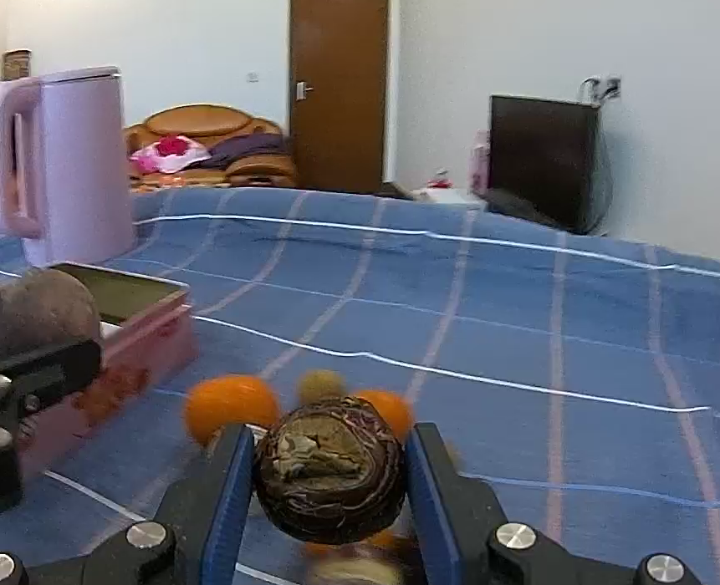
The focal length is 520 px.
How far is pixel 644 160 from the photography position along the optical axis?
1.393 metres

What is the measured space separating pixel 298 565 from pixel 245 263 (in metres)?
0.351

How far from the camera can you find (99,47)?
3614 mm

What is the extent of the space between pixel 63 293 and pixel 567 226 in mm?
1697

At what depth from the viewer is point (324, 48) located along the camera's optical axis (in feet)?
13.314

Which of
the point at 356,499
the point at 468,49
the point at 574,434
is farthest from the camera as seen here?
the point at 468,49

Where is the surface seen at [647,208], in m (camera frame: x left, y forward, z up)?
(-0.894, 1.400, 0.261)

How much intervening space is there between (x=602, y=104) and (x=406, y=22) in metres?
2.782

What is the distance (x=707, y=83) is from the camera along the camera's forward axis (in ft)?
3.516

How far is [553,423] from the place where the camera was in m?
0.277

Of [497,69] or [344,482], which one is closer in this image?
[344,482]

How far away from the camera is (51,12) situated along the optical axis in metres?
3.396

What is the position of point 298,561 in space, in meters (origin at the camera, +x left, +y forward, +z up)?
(0.023, 0.184, -0.107)

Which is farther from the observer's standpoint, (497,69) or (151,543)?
(497,69)

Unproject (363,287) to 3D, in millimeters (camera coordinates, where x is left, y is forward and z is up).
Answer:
(-3, 448, 4)

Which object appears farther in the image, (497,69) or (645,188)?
(497,69)

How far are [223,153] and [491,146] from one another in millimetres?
2037

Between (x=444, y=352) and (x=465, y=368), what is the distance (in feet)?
0.080

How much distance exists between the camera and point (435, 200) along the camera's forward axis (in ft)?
7.389

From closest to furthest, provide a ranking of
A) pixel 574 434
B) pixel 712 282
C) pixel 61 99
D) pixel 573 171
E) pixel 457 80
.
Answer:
pixel 574 434
pixel 712 282
pixel 61 99
pixel 573 171
pixel 457 80

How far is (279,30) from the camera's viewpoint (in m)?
3.912

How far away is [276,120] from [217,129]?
634 millimetres

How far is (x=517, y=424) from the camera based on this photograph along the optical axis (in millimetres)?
276
